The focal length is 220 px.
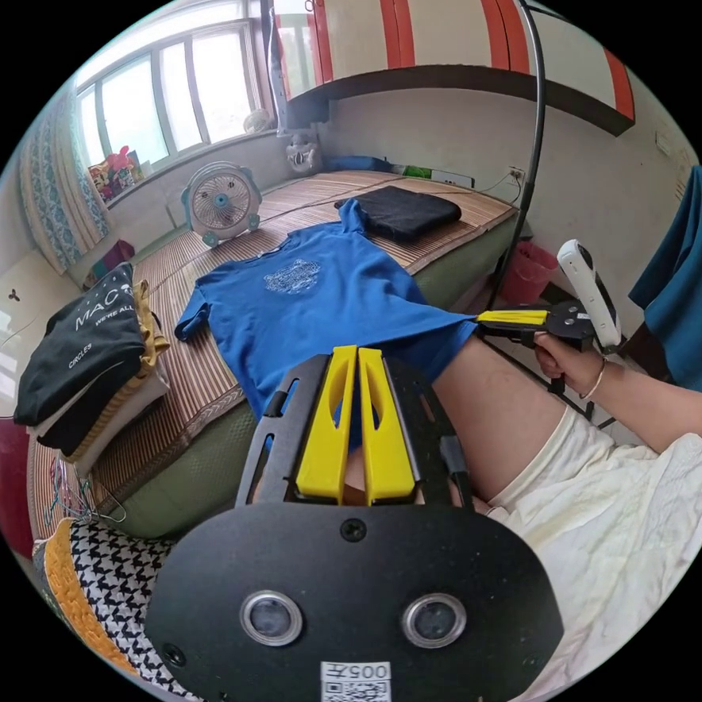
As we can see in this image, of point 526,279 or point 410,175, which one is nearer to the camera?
point 526,279

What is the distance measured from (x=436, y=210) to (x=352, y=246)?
0.423 m

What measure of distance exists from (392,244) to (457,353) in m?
0.538

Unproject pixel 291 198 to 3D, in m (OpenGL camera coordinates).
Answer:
(-0.411, 1.050, -1.313)

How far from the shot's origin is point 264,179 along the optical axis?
1.802m

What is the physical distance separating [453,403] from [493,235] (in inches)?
37.11

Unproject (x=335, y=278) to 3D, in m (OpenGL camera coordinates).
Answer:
(-0.043, 0.200, -0.599)

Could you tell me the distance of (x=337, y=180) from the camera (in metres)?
1.499

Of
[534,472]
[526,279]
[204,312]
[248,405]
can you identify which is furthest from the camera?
[526,279]

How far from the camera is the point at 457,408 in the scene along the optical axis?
0.306 m

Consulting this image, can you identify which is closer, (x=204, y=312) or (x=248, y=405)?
(x=248, y=405)

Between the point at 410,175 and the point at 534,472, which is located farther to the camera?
the point at 410,175

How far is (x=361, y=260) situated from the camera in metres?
0.628

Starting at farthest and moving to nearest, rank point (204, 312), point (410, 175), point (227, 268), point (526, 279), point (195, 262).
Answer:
point (410, 175) → point (526, 279) → point (195, 262) → point (227, 268) → point (204, 312)

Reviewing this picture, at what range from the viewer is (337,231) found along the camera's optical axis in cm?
78.3

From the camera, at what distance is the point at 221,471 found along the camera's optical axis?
38.5 cm

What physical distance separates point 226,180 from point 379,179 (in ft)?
3.644

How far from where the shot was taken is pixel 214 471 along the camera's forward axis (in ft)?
1.244

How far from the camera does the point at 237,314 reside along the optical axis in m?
0.565

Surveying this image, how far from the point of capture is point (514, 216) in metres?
0.958

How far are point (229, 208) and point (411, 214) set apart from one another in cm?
83.6

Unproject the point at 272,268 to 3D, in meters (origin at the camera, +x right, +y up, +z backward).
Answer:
(-0.260, 0.276, -0.695)

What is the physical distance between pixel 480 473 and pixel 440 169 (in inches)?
83.52
